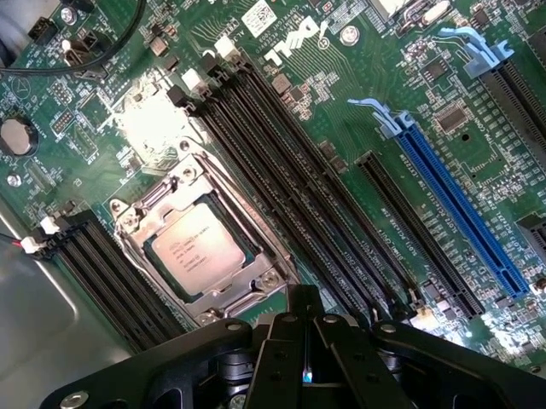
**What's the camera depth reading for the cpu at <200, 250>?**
17.6 centimeters.

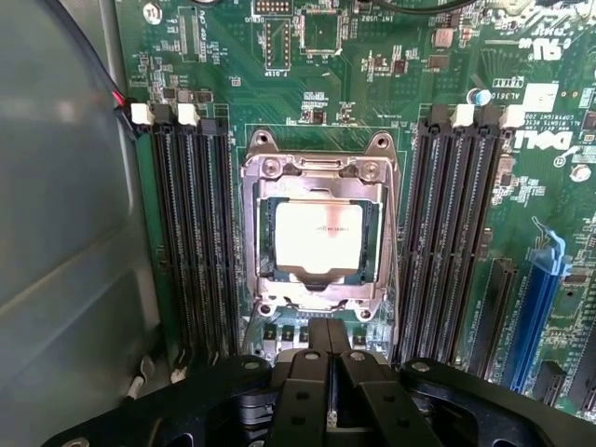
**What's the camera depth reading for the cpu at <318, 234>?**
18.1 centimeters.

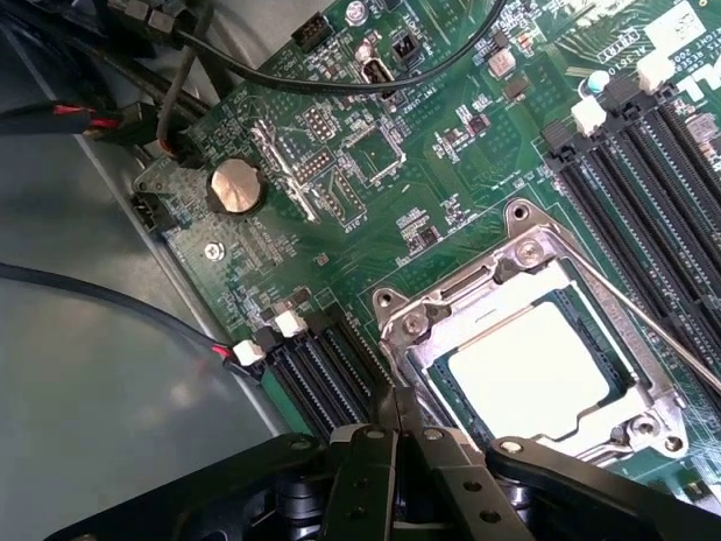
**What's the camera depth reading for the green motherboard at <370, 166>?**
16.4 centimeters.

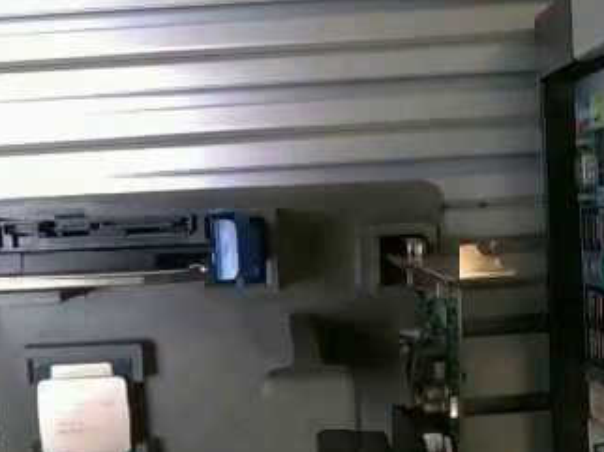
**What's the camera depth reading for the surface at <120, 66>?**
35.6 centimeters.

